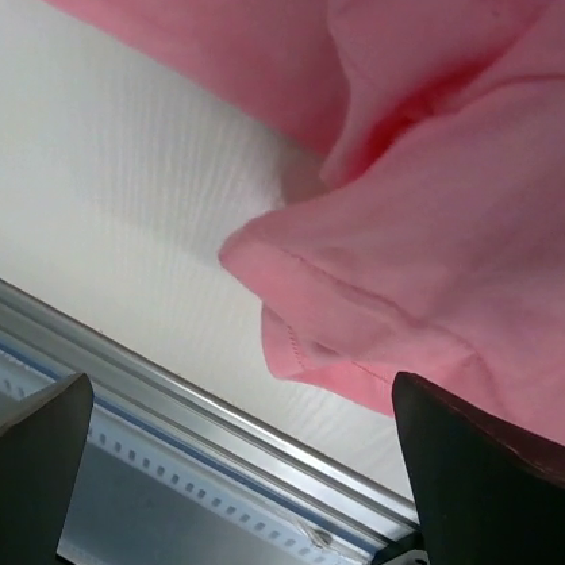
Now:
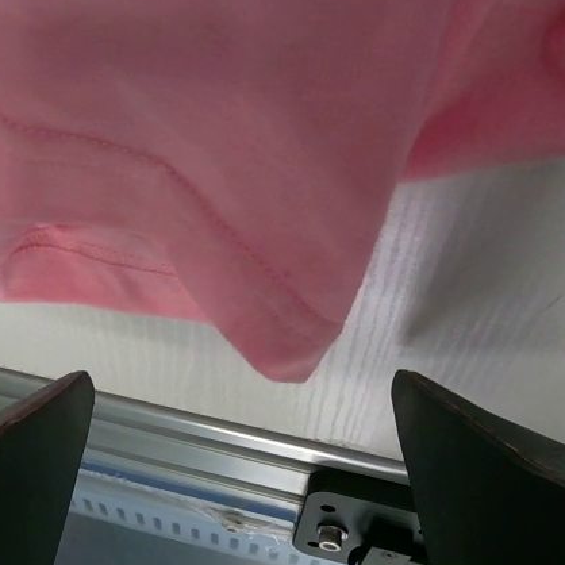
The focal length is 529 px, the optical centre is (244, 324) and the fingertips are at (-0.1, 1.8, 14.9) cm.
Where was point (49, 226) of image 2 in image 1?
[366, 358]
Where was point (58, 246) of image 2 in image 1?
[358, 365]
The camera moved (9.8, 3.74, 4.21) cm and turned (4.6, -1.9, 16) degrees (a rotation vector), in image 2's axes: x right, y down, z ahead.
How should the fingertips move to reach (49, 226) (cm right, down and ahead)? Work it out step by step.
In image 1: (366, 358)
Lens distortion: small
With the camera's turn undone = (366, 358) rotated by (-4.6, 1.9, -16) degrees = (396, 363)
Parallax in x = 396 - 49 = 347 px
Pixels from centre = 396 - 244 = 152 px
Depth = (focal length * move right - pixels from centre * move ahead) / parallax = (529 * 9.8 - 152 * 4.21) / 347 = (5184.2 - 639.92) / 347 = 4544.28 / 347 = 13.1 cm
Right of the camera = (x - centre x) * depth / focal length = (49 - 244) * 13.1 / 529 = -4.8 cm
Down from the camera = (y - centre y) * depth / focal length = (226 - 324) * 13.1 / 529 = -2.4 cm
From the fingertips = (right, down, depth) - fingertips = (-4.8, -2.4, 13.1) - (-0.1, 1.8, 14.9) = (-4.7, -4.2, -1.8) cm
Between the fingers? no
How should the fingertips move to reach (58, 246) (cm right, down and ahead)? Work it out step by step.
In image 1: (358, 365)
Lens distortion: small
With the camera's turn undone = (358, 365) rotated by (-4.6, 1.9, -16) degrees = (390, 372)
Parallax in x = 390 - 58 = 332 px
Pixels from centre = 390 - 244 = 146 px
Depth = (focal length * move right - pixels from centre * move ahead) / parallax = (529 * 9.8 - 146 * 4.21) / 332 = (5184.2 - 614.66) / 332 = 4569.54 / 332 = 13.8 cm
Right of the camera = (x - centre x) * depth / focal length = (58 - 244) * 13.8 / 529 = -4.9 cm
Down from the camera = (y - centre y) * depth / focal length = (246 - 324) * 13.8 / 529 = -2.0 cm
From the fingertips = (right, down, depth) - fingertips = (-4.9, -2.0, 13.8) - (-0.1, 1.8, 14.9) = (-4.8, -3.8, -1.1) cm
Between the fingers? no
